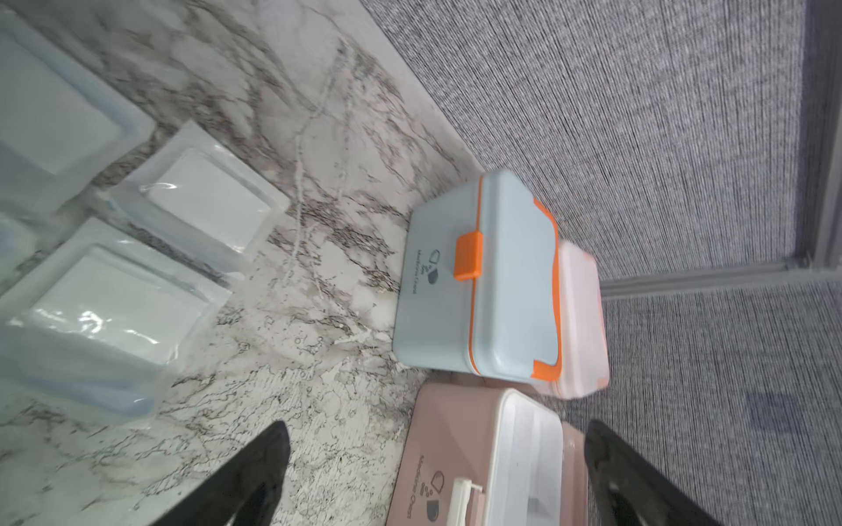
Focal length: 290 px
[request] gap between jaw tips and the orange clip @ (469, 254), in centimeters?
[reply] That's about 21.7 centimeters.
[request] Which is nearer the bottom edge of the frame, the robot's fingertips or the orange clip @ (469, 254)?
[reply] The robot's fingertips are nearer the bottom of the frame than the orange clip @ (469, 254).
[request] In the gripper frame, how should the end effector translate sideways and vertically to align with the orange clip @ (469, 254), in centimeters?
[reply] Go 4.1 centimeters to the right and 3.6 centimeters down.
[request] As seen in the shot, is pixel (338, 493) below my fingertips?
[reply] Yes.
